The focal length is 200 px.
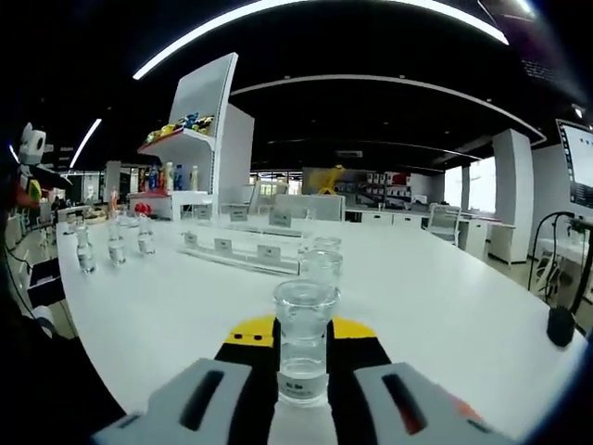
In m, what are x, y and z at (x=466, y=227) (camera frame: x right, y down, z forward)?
(2.241, 0.057, 2.032)

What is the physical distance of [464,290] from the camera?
0.846 ft

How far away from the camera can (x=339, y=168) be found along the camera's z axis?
8.732 feet

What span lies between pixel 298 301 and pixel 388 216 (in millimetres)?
2473

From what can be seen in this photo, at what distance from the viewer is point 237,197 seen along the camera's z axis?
3450 millimetres

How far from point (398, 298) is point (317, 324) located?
8.97 inches

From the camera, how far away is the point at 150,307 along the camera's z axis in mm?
186

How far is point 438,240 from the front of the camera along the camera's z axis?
2.264 feet

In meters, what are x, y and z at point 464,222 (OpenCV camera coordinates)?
(2.242, -0.020, 2.075)

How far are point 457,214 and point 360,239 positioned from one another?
220.6 centimetres

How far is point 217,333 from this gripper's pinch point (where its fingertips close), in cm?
13.5

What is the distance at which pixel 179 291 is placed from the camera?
0.805 feet

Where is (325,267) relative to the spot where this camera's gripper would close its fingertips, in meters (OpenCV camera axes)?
(0.008, -0.015, 0.050)

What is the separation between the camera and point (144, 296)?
206 millimetres

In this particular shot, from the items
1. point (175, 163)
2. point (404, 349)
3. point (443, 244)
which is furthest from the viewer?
point (175, 163)

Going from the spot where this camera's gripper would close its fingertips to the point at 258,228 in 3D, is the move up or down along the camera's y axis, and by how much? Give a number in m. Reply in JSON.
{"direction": "up", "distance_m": 0.044}

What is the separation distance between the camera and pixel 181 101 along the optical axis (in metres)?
1.246

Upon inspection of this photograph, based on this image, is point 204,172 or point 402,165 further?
point 402,165

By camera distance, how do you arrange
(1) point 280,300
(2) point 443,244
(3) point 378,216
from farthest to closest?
(3) point 378,216 → (2) point 443,244 → (1) point 280,300

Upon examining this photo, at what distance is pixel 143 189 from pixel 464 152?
21.186 ft

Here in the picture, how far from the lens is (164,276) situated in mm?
282

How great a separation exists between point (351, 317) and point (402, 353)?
8.7cm

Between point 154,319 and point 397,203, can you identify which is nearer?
point 154,319

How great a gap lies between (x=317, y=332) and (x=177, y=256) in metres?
0.431

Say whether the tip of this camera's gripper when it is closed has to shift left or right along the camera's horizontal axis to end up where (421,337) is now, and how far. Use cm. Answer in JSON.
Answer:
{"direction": "right", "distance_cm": 12.3}

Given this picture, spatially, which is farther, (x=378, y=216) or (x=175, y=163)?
(x=378, y=216)

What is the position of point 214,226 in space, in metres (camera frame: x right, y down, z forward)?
(-0.219, 0.008, 0.439)
